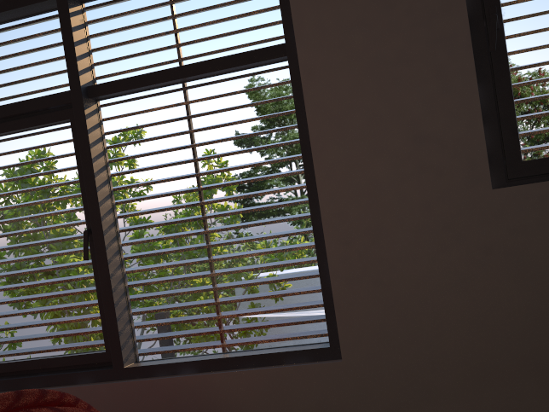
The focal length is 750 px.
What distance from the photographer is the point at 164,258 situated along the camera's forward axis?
3.73 metres

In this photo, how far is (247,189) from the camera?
11.8 feet

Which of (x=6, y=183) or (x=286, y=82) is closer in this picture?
(x=286, y=82)

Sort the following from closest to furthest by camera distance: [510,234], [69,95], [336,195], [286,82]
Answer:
1. [510,234]
2. [336,195]
3. [286,82]
4. [69,95]

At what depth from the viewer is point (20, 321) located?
3.98 m

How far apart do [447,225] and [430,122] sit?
0.44 metres

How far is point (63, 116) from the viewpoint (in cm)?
383

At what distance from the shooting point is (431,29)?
10.4 ft

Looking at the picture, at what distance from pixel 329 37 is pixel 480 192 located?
92 centimetres

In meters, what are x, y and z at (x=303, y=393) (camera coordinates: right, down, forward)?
(0.13, 0.84, 3.34)

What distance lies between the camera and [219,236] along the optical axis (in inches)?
143

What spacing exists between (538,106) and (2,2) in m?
2.60

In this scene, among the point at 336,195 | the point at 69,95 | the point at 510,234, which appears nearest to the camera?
the point at 510,234

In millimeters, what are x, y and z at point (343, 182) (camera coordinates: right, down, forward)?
(298, -103, 3282)

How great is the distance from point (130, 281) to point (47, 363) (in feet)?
2.08

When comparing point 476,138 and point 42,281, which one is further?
point 42,281

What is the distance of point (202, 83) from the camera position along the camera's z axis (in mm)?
3659

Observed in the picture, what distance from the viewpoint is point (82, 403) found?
279 centimetres

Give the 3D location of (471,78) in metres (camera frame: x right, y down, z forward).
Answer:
(0.81, -0.52, 3.12)

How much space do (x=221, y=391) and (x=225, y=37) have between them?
166 centimetres

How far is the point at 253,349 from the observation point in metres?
3.60

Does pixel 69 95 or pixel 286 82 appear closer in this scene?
pixel 286 82

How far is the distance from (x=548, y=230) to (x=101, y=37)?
232 cm
